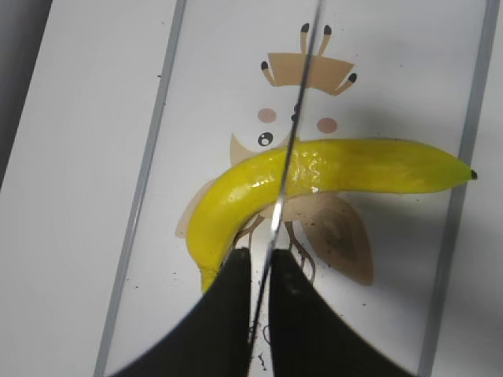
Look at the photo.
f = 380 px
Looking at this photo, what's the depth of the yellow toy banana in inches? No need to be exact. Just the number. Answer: 9
